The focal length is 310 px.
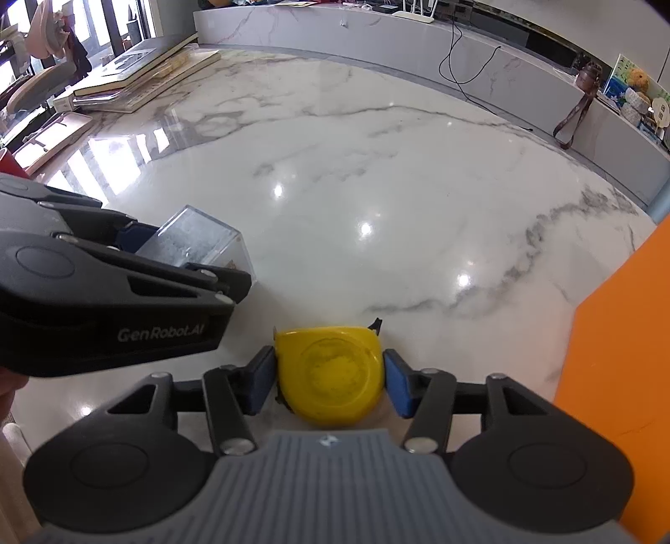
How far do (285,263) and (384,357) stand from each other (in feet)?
0.314

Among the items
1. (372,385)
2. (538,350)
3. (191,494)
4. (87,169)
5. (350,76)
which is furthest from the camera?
(350,76)

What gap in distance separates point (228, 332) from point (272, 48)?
2.031 metres

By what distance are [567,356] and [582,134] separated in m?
1.497

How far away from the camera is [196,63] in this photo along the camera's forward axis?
0.390m

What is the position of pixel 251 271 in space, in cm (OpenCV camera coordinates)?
(-4.5, -0.7, 17.5)

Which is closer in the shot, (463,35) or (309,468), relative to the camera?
(309,468)

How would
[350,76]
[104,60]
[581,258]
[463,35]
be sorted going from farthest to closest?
1. [104,60]
2. [463,35]
3. [350,76]
4. [581,258]

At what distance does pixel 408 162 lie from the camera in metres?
0.256

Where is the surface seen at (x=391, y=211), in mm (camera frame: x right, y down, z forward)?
(45, -52, 223)

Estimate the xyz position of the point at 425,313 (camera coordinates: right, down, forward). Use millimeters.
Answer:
(57, 18, 181)

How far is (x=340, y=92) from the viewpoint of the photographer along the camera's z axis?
330mm

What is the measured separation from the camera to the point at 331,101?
31.6 cm

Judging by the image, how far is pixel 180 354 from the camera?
3.33 inches

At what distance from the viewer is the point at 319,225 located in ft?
0.706

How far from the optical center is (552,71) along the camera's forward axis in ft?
2.972

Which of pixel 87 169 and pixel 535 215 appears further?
pixel 87 169

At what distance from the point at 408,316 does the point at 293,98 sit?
287 millimetres

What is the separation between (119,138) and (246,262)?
30.4cm

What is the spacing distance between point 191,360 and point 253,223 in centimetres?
10.4

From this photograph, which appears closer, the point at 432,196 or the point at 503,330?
the point at 503,330

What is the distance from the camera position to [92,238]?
0.395 ft

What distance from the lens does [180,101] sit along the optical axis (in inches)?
13.13
